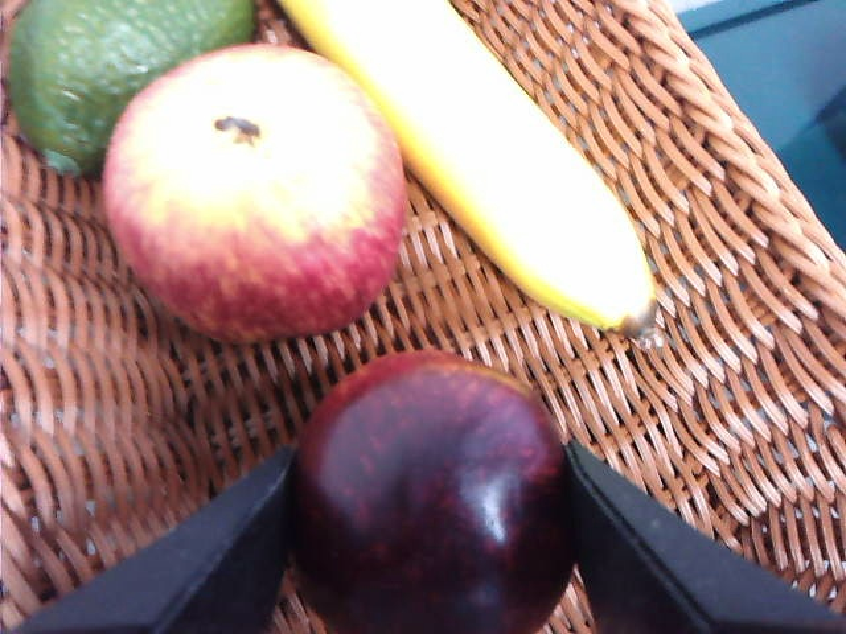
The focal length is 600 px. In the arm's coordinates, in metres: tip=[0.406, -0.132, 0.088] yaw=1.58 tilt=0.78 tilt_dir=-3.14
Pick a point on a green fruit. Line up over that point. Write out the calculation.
Green fruit: pixel (107, 60)
Where the gripper would land: (437, 462)
Offset right in the image: about -0.084 m
Offset up in the image: about 0.101 m
Image right, in the arm's axes = (cos(yaw), sin(yaw)) = (cos(1.58), sin(1.58)) = (-0.009, 1.000)
Image up, in the arm's axes = (-sin(yaw), cos(yaw)) = (-1.000, -0.009)
Move = offset right * image right + offset up * image up = -0.084 * (-0.009, 1.000) + 0.101 * (-1.000, -0.009) = (-0.100, -0.085) m
Target = tip + move = (0.406, -0.132) + (-0.100, -0.085) = (0.306, -0.217) m
Distance to move = sqrt((-0.100)^2 + (-0.085)^2) = 0.131 m
Lined up already (within 0.02 m)? 0.131 >= 0.02, so no
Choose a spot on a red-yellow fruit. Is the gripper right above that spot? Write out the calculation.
Red-yellow fruit: pixel (253, 185)
Where the gripper would land: (437, 462)
Offset right in the image: about -0.039 m
Offset up in the image: about 0.053 m
Image right, in the arm's axes = (cos(yaw), sin(yaw)) = (cos(1.58), sin(1.58)) = (-0.009, 1.000)
Image up, in the arm's axes = (-sin(yaw), cos(yaw)) = (-1.000, -0.009)
Move = offset right * image right + offset up * image up = -0.039 * (-0.009, 1.000) + 0.053 * (-1.000, -0.009) = (-0.053, -0.039) m
Target = tip + move = (0.406, -0.132) + (-0.053, -0.039) = (0.353, -0.171) m
Distance to move = sqrt((-0.053)^2 + (-0.039)^2) = 0.066 m
Lined up (within 0.02 m)? 0.066 >= 0.02, so no
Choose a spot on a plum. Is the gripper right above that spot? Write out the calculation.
Plum: pixel (435, 493)
Where the gripper would land: (437, 462)
Offset right in the image: about -0.001 m
Offset up in the image: about -0.010 m
Image right, in the arm's axes = (cos(yaw), sin(yaw)) = (cos(1.58), sin(1.58)) = (-0.009, 1.000)
Image up, in the arm's axes = (-sin(yaw), cos(yaw)) = (-1.000, -0.009)
Move = offset right * image right + offset up * image up = -0.001 * (-0.009, 1.000) + (-0.010) * (-1.000, -0.009) = (0.010, -0.001) m
Target = tip + move = (0.406, -0.132) + (0.010, -0.001) = (0.416, -0.133) m
Distance to move = sqrt(0.010^2 + (-0.001)^2) = 0.010 m
Lined up (within 0.02 m)? 0.010 < 0.02, so yes
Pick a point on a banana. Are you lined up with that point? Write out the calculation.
Banana: pixel (489, 159)
Where the gripper would land: (437, 462)
Offset right in the image: about 0.015 m
Offset up in the image: about 0.080 m
Image right, in the arm's axes = (cos(yaw), sin(yaw)) = (cos(1.58), sin(1.58)) = (-0.009, 1.000)
Image up, in the arm's axes = (-sin(yaw), cos(yaw)) = (-1.000, -0.009)
Move = offset right * image right + offset up * image up = 0.015 * (-0.009, 1.000) + 0.080 * (-1.000, -0.009) = (-0.080, 0.014) m
Target = tip + move = (0.406, -0.132) + (-0.080, 0.014) = (0.326, -0.118) m
Distance to move = sqrt((-0.080)^2 + 0.014^2) = 0.081 m
Lined up (within 0.02 m)? 0.081 >= 0.02, so no
